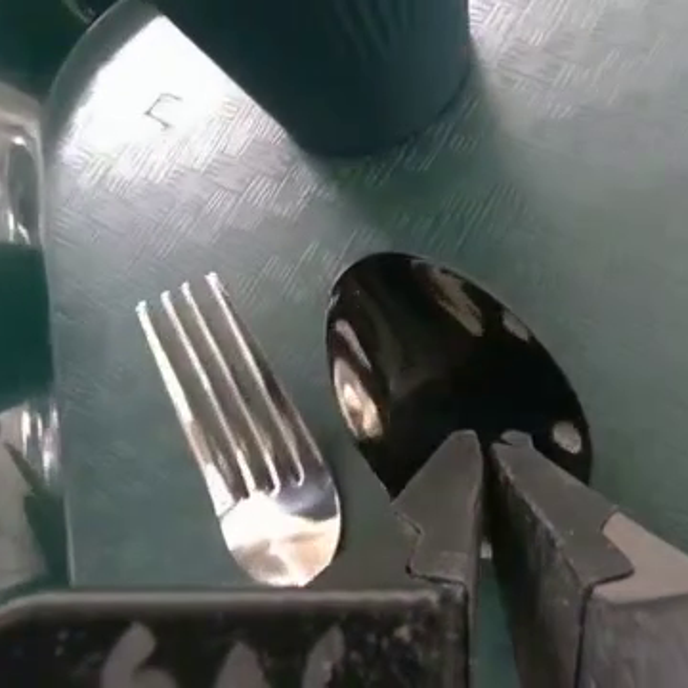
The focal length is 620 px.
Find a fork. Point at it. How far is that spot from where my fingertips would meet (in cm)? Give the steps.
Where the fingertips would meet: pixel (483, 458), depth: about 11.0 cm
Fork: pixel (274, 495), depth: about 13.9 cm
Forward = object depth - fingertip depth = 13.9 - 11.0 = 2.9 cm
Right of the fingertips: about -4.4 cm
Down from the fingertips: about 1.4 cm
Straight-line distance = sqrt(forward^2 + right^2 + down^2) = sqrt(2.9^2 + (-4.4)^2 + 1.4^2) = 5.5 cm
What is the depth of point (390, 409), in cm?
12.2
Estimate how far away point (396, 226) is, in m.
0.151
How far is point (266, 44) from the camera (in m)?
0.114
